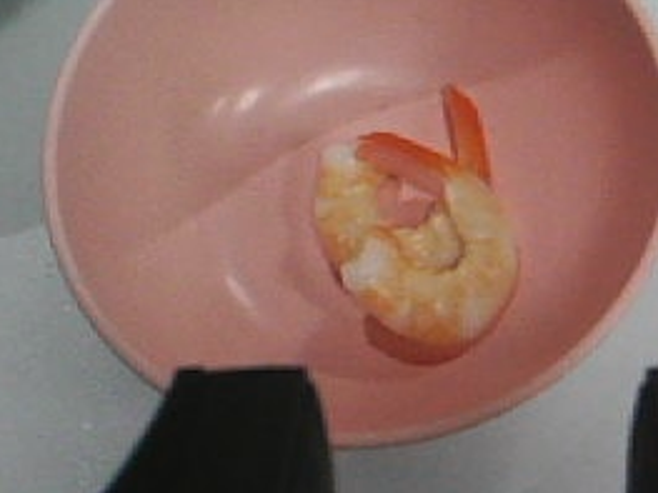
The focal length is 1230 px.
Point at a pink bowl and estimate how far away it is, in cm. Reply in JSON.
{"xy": [298, 21], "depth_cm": 31.3}
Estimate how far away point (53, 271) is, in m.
0.315
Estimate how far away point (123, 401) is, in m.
0.299
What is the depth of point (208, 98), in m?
0.307
